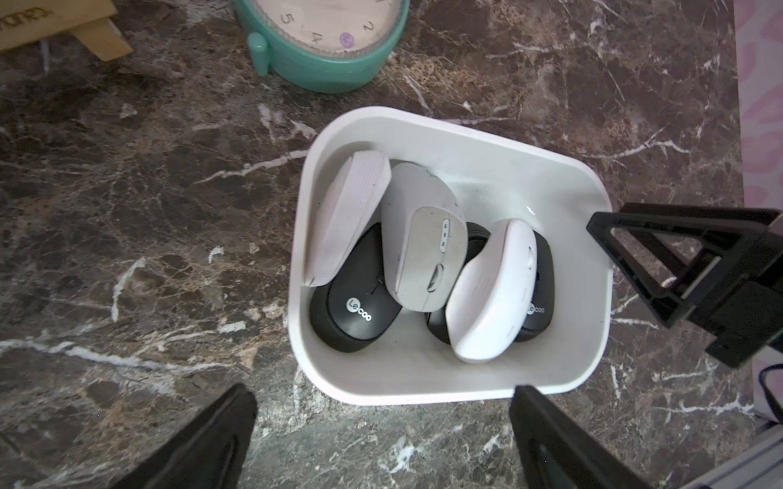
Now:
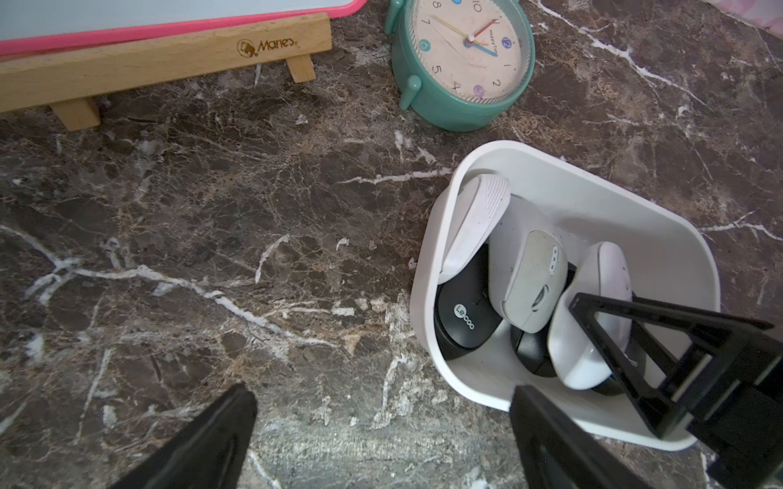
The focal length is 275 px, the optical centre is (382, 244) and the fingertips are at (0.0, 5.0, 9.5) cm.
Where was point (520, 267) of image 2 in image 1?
[407, 253]
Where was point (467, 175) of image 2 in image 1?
[335, 156]
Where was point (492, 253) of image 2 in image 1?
[384, 236]
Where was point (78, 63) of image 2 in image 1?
out of view
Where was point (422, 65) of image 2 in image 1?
[262, 17]
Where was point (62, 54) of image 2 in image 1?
out of view
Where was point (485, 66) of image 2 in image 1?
[350, 6]
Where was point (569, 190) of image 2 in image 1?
[460, 150]
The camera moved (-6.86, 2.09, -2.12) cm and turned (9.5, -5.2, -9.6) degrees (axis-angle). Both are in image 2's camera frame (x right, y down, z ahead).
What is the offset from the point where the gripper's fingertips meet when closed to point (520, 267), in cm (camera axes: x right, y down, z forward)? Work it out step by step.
Match in image 1: (407, 253)
Lens distortion: small
Without the rotation = (407, 253) rotated by (-9.5, 5.2, 9.6) degrees = (427, 306)
Parallax in x = 427 − 520 = -93 px
Pixels from centre = 427 − 382 = 45 px
Depth = (focal length × move right − pixels from centre × move ahead) / parallax = (275 × (-6.86) − 45 × (-2.12)) / (-93) = (-1886.5 − (-95.4)) / (-93) = -1791.1 / (-93) = 19.3 cm
Right of the camera = (x − centre x) × depth / focal length = (520 − 382) × 19.3 / 275 = 9.7 cm
Down from the camera = (y − centre y) × depth / focal length = (267 − 244) × 19.3 / 275 = 1.6 cm
Offset = (right, down, depth) − fingertips = (9.7, 1.6, 19.3) − (0.0, 5.0, 9.5) = (9.7, -3.4, 9.8) cm
Between the fingers? no
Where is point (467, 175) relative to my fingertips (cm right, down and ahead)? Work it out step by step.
Match in image 1: (335, 156)
Lens distortion: small
Without the rotation = (335, 156) rotated by (-9.5, 5.2, 9.6) degrees = (372, 200)
Parallax in x = 372 − 467 = -95 px
Pixels from centre = 372 − 382 = -10 px
Depth = (focal length × move right − pixels from centre × move ahead) / parallax = (275 × (-6.86) − (-10) × (-2.12)) / (-95) = (-1886.5 − 21.2) / (-95) = -1907.7 / (-95) = 20.1 cm
Right of the camera ≈ 6.2 cm
Down from the camera ≈ -4.7 cm
Offset = (right, down, depth) − fingertips = (6.2, -4.7, 20.1) − (0.0, 5.0, 9.5) = (6.2, -9.7, 10.6) cm
Between the fingers? no
